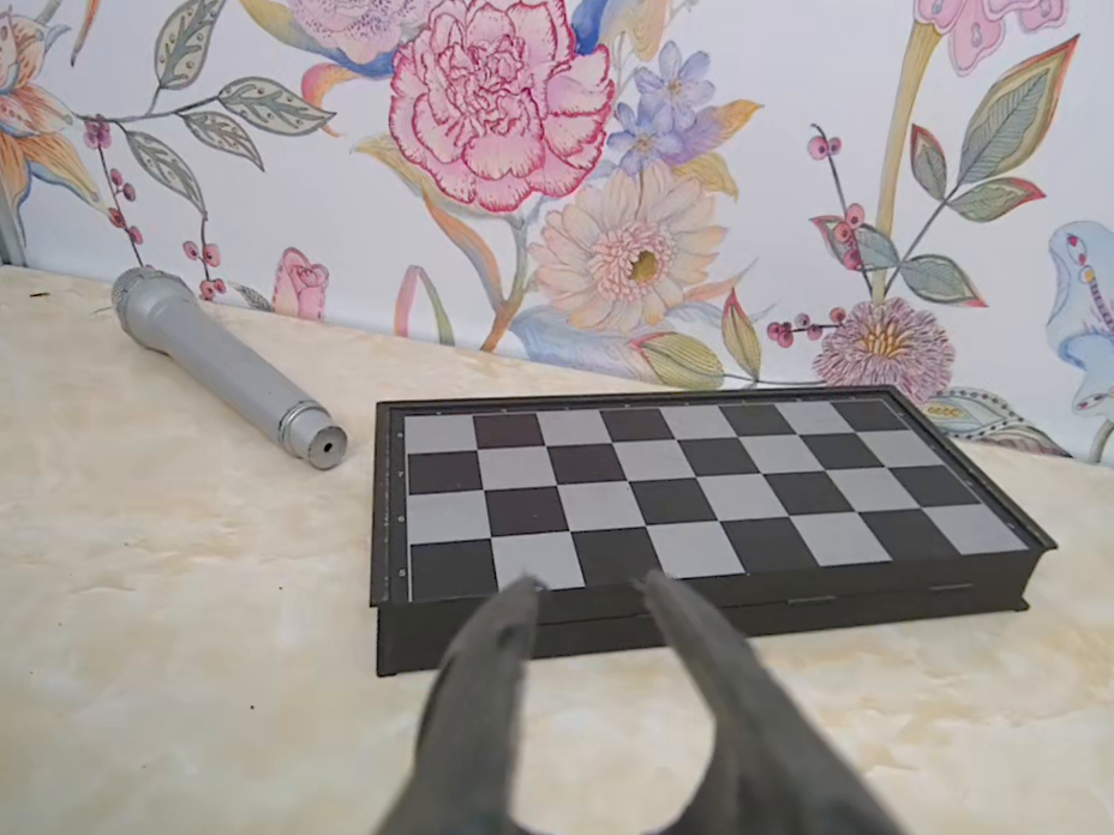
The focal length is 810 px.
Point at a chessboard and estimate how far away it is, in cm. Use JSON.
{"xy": [806, 500], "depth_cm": 40.8}
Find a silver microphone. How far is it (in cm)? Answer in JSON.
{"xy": [157, 311], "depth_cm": 51.1}
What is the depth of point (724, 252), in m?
0.549
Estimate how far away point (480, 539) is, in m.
0.363
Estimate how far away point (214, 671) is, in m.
0.343
